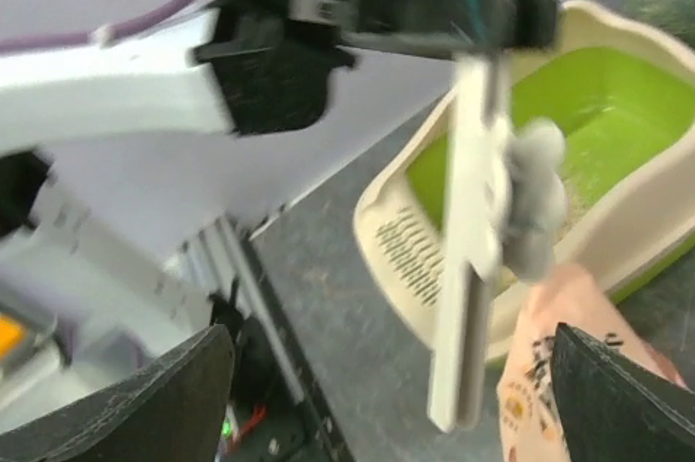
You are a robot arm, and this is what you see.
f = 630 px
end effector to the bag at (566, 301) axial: 6.6 inches
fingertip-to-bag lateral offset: right by 4.6 inches
